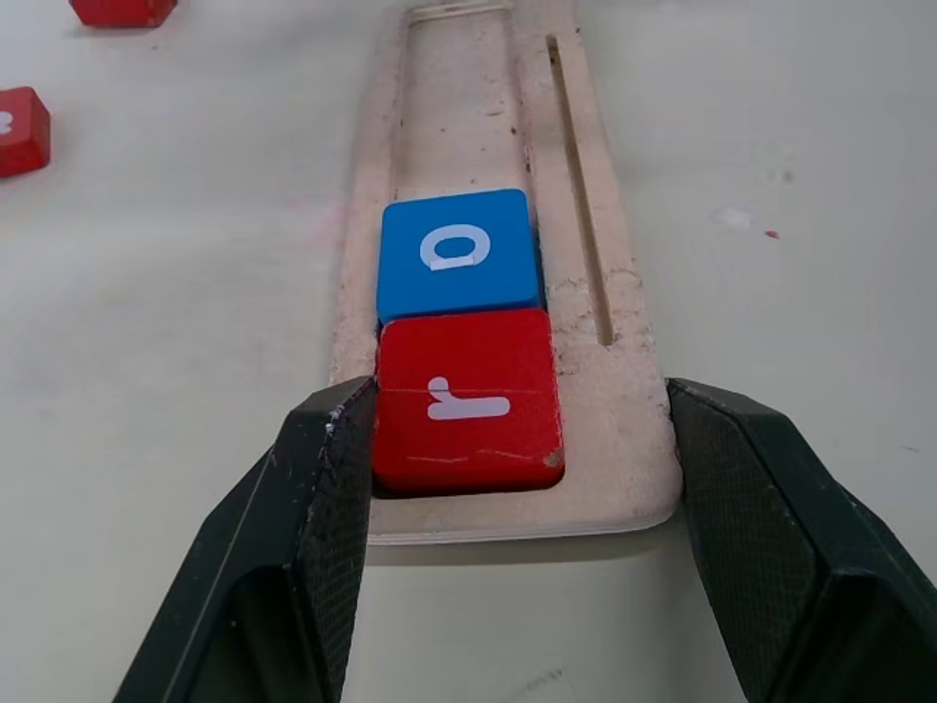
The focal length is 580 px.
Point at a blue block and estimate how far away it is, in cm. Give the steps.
Position in the image: (457, 252)
Opposite edges: (379, 263), (535, 246)
Size in pixels = √((535 - 379)² + (263 - 246)²) = 157 px
Physical size ≈ 3.1 cm
Distance = focal length × physical size / size in pixels = 580 × 3.1 / 157 = 11.5 cm
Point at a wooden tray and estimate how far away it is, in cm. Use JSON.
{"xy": [479, 103], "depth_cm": 15.3}
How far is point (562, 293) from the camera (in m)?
0.11
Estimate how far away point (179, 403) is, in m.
0.11
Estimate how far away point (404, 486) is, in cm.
9.0
